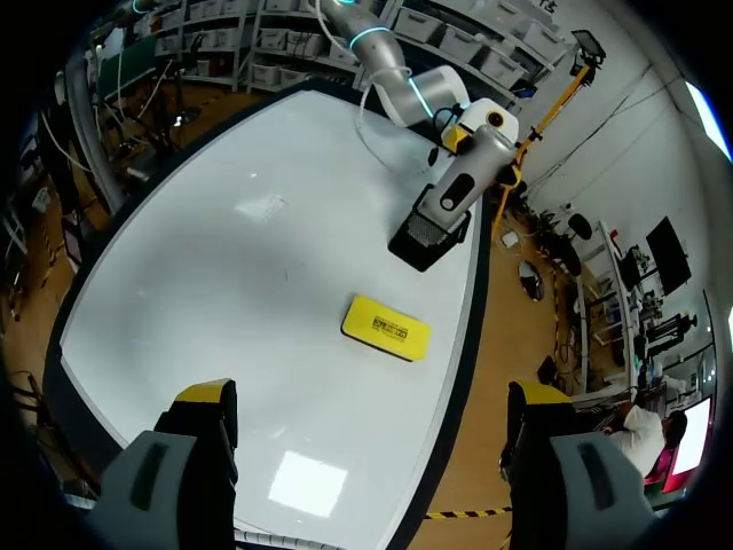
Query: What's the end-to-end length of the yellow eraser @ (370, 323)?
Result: It's 11 centimeters long.
